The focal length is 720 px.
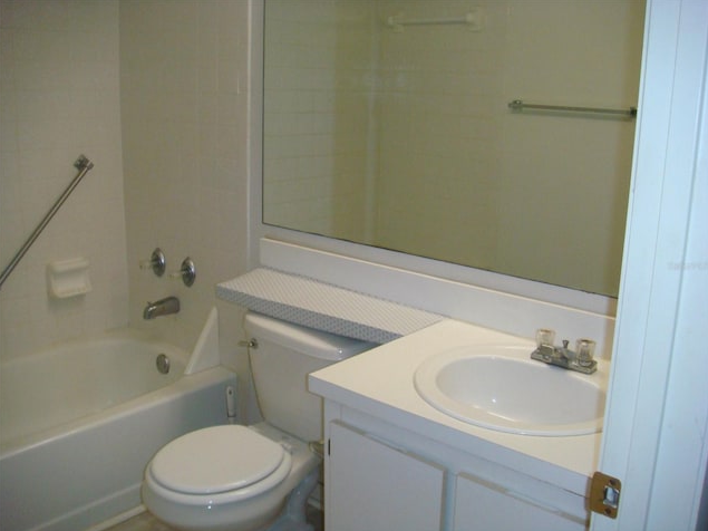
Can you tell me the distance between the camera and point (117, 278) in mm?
3013

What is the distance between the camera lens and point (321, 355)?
79.0 inches

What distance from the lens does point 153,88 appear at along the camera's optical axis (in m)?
2.73

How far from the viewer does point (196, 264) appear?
2.67 metres

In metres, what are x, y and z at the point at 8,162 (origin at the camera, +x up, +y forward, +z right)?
(0.38, 2.62, -1.26)

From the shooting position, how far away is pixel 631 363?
727mm

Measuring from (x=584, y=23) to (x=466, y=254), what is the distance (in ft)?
3.08

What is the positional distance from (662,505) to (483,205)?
2.12 m

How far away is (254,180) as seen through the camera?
2.45 meters

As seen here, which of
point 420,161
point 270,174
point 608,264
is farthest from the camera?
point 420,161

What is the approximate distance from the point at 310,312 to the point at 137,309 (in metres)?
1.27

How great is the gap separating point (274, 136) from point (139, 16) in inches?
30.3

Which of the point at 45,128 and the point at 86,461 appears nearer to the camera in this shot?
the point at 86,461

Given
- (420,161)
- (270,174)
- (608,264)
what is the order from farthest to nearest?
(420,161) → (270,174) → (608,264)

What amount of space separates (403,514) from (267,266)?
1.15 m

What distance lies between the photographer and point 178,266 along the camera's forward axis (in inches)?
108

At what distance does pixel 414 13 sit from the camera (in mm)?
2912

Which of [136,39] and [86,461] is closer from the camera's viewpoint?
[86,461]

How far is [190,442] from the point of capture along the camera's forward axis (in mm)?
2039

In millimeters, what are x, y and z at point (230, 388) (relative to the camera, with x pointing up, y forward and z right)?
(-441, 2568, -443)

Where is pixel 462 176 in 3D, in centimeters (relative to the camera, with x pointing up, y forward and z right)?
(35, 287, 43)

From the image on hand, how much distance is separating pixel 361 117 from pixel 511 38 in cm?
65

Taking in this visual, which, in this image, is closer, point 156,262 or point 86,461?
point 86,461
